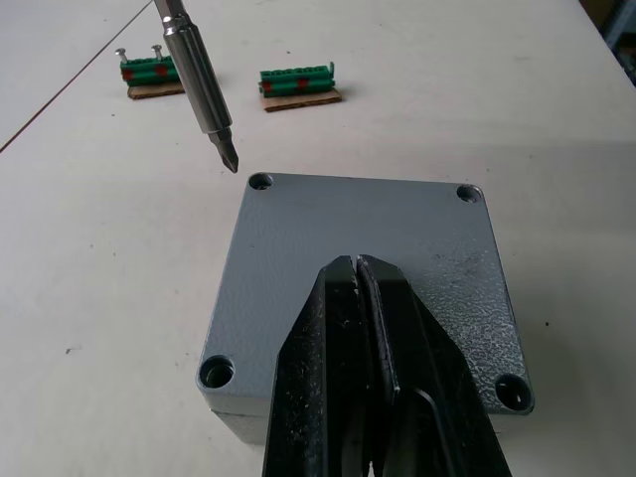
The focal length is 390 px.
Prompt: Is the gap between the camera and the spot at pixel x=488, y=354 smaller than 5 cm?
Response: no

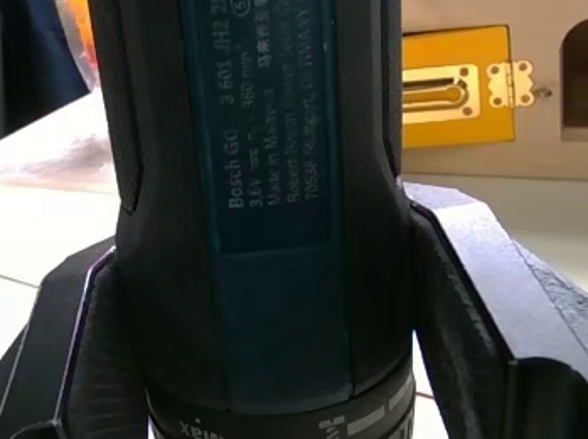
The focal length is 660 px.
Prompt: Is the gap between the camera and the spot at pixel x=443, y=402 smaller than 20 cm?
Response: yes

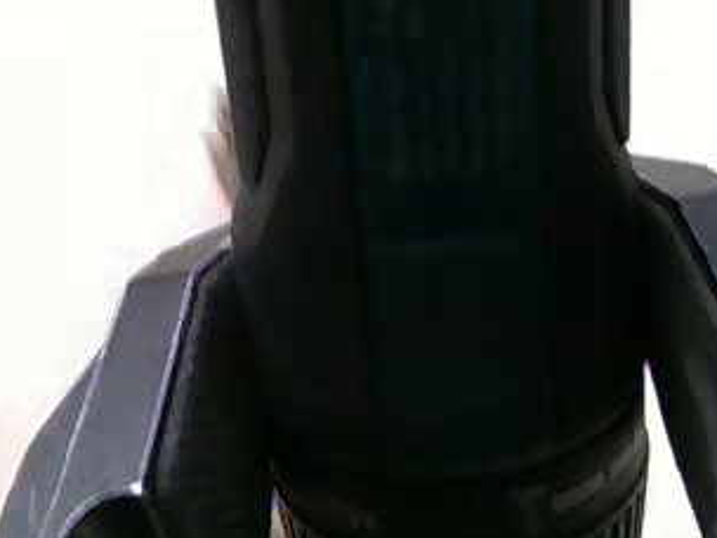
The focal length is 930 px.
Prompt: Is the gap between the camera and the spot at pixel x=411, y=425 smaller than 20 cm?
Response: yes

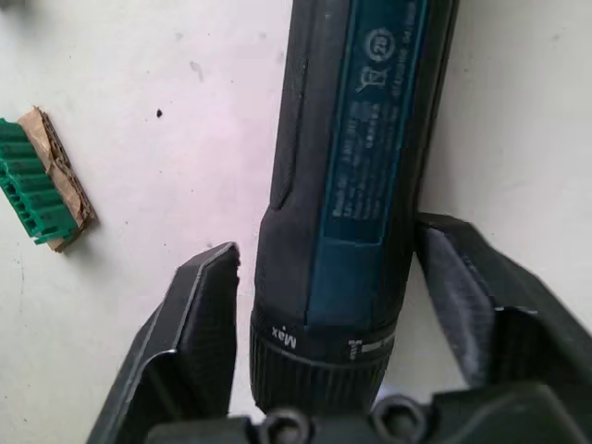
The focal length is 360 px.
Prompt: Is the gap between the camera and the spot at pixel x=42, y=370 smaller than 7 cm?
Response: no

